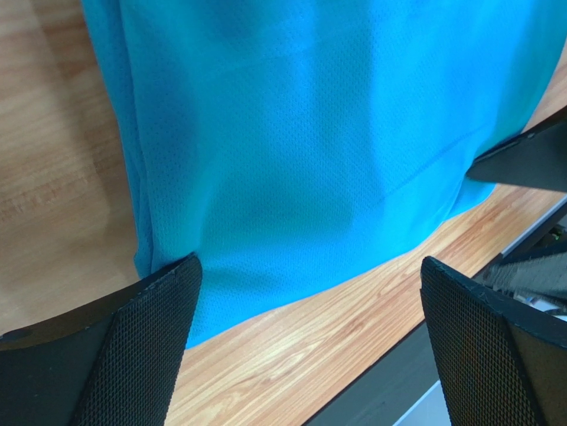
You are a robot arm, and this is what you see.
Measured left/right from the fingertips, the fabric located at (x=312, y=110) sits 0.1 centimeters right.
The remaining forward travel before the fingers are even with the fabric located at (x=312, y=110) is 4.2 centimeters.
